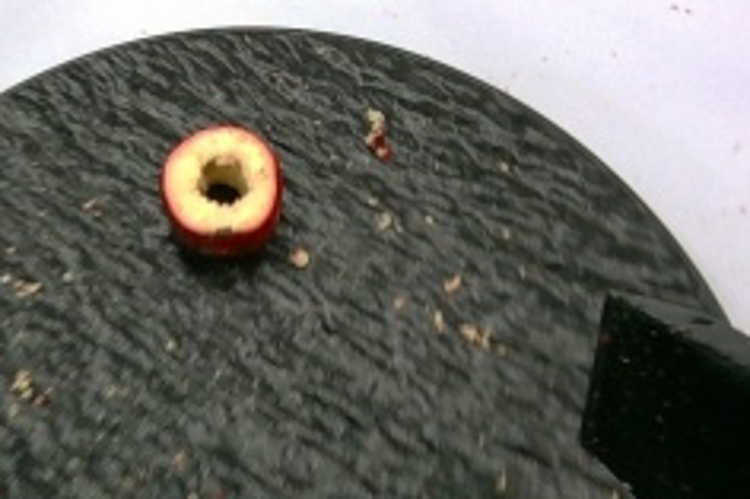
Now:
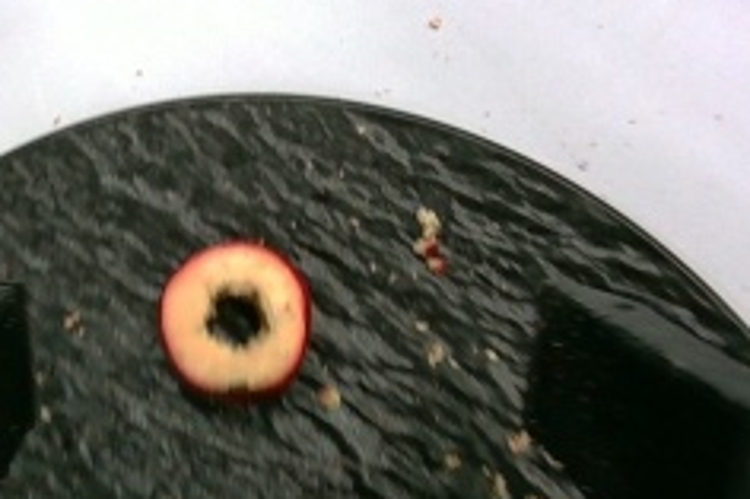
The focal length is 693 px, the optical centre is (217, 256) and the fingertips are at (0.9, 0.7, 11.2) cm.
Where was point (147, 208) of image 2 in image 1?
[152, 117]
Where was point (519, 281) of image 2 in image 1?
[449, 162]
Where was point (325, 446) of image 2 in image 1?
[297, 297]
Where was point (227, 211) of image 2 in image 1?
[215, 118]
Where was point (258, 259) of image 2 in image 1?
[239, 136]
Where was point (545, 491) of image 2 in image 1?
[473, 320]
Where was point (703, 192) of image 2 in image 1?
[603, 108]
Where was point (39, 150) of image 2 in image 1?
[62, 73]
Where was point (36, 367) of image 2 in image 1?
[57, 242]
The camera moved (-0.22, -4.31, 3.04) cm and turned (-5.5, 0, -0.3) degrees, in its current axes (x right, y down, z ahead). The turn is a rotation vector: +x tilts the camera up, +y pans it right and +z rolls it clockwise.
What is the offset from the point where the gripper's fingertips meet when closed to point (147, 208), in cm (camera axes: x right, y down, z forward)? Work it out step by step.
Match in image 1: (152, 117)
Lens distortion: small
With the camera's turn undone = (152, 117) rotated by (5.5, 0, 0.3) degrees = (151, 46)
Disparity in y = 46 − 208 = -162 px
Pixels from centre = 46 − 256 = -210 px
Depth = (focal length × move down − pixels from centre × move ahead) / disparity = (693 × (-4.31) − (-210) × 3.04) / (-162) = (-2986.83 − (-638.4)) / (-162) = -2348.43 / (-162) = 14.5 cm
Right of the camera = (x − centre x) × depth / focal length = (147 − 217) × 14.5 / 693 = -1.5 cm
Down from the camera = (y − centre y) × depth / focal length = (208 − 256) × 14.5 / 693 = -1.0 cm
Offset = (right, down, depth) − fingertips = (-1.5, -1.0, 14.5) − (0.9, 0.7, 11.2) = (-2.4, -1.7, 3.3) cm
Is that point where the fingertips would close? no
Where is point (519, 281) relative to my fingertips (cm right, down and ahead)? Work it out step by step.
Match in image 1: (449, 162)
Lens distortion: small
With the camera's turn undone = (449, 162) rotated by (5.5, 0, 0.3) degrees = (454, 94)
Disparity in y = 94 − 281 = -187 px
Pixels from centre = 94 − 256 = -162 px
Depth = (focal length × move down − pixels from centre × move ahead) / disparity = (693 × (-4.31) − (-162) × 3.04) / (-187) = (-2986.83 − (-492.48)) / (-187) = -2494.35 / (-187) = 13.3 cm
Right of the camera = (x − centre x) × depth / focal length = (519 − 217) × 13.3 / 693 = 5.8 cm
Down from the camera = (y − centre y) × depth / focal length = (281 − 256) × 13.3 / 693 = 0.5 cm
Offset = (right, down, depth) − fingertips = (5.8, 0.5, 13.3) − (0.9, 0.7, 11.2) = (4.9, -0.2, 2.1) cm
Is that point where the fingertips would close? no
